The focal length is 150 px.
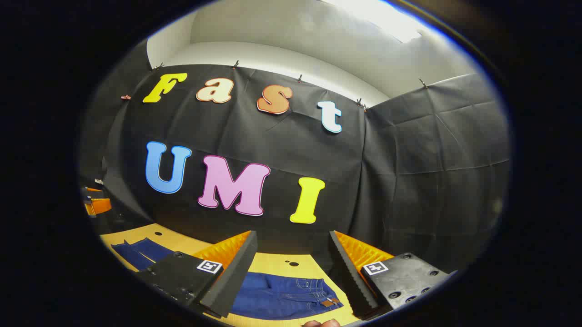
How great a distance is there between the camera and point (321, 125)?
0.882 m

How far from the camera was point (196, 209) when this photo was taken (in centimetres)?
63.9

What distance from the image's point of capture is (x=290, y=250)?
753 millimetres

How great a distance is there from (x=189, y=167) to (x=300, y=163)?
614 millimetres

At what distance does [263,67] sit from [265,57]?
0.238m

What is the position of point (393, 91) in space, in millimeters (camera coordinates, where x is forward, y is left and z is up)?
(1528, -1555, 1325)

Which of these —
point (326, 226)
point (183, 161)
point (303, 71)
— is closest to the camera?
point (183, 161)

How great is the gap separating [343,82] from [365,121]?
2.997 feet

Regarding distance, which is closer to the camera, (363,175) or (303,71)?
(363,175)

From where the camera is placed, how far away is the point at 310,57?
139.7 cm

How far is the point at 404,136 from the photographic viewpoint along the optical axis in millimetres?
688

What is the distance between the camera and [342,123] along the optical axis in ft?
3.059

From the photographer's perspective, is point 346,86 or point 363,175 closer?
point 363,175

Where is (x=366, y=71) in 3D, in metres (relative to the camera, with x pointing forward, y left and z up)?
(1.405, -1.047, 1.518)

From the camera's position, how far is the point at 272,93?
2.733ft

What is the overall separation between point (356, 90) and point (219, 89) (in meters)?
1.619

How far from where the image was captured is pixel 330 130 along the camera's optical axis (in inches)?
34.95

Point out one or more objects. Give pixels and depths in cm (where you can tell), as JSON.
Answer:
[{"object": "jeans", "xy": [281, 298]}, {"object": "wooden bench", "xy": [272, 263], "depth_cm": 61.9}]
